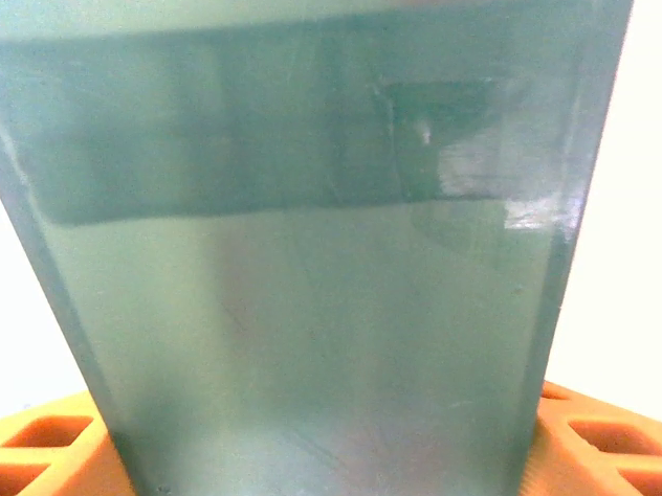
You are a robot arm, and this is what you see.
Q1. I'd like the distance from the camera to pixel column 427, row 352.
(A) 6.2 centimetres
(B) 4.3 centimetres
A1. A

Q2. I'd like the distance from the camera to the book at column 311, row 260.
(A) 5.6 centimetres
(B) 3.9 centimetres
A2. A

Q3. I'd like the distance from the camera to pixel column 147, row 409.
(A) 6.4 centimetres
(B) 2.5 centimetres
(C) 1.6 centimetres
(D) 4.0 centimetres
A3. A

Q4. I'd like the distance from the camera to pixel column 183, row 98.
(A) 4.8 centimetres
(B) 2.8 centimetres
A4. A

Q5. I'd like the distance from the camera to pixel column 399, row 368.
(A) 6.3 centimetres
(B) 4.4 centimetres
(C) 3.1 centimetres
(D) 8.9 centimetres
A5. A

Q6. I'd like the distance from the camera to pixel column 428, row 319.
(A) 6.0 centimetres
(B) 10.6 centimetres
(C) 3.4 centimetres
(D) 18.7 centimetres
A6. A

